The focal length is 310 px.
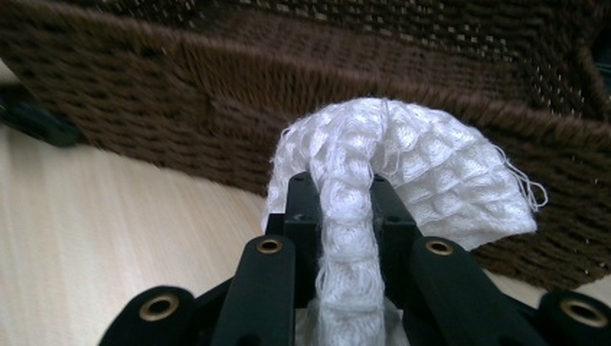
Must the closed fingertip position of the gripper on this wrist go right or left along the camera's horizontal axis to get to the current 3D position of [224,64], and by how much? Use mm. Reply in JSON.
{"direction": "left", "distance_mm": 44}

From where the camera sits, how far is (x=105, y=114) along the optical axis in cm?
20.9

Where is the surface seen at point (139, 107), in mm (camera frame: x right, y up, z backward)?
(-102, 40, -191)

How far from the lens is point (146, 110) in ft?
0.62

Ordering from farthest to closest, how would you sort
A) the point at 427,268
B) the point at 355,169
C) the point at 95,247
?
the point at 95,247
the point at 355,169
the point at 427,268

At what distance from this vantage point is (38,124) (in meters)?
0.22

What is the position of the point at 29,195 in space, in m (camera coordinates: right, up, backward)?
(-0.199, -0.016, -0.224)

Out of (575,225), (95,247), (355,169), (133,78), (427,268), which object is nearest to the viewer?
(427,268)

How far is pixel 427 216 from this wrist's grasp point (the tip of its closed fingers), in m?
0.04

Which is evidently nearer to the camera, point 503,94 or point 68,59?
point 68,59

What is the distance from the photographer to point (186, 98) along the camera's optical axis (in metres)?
0.16

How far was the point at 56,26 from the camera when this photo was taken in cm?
15.8

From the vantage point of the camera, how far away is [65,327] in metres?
0.17

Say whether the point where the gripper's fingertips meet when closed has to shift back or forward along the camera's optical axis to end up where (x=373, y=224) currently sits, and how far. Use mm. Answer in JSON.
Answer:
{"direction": "back", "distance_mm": 32}

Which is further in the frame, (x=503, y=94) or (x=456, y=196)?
(x=503, y=94)

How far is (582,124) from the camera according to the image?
10.9 cm

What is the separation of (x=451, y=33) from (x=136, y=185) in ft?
1.14

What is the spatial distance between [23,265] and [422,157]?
240mm

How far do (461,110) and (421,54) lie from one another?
10.83 inches

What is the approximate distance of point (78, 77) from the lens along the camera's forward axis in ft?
0.61

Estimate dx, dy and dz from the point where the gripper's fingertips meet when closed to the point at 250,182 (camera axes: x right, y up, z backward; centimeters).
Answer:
(-4.7, 0.0, -10.7)

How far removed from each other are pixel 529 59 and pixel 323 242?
0.35 m

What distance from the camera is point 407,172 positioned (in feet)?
0.33

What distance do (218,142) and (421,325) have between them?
0.521ft

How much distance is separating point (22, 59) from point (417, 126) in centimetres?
23.7

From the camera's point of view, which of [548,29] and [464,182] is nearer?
[464,182]

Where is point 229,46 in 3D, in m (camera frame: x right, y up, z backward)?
(-0.032, 0.053, -0.131)
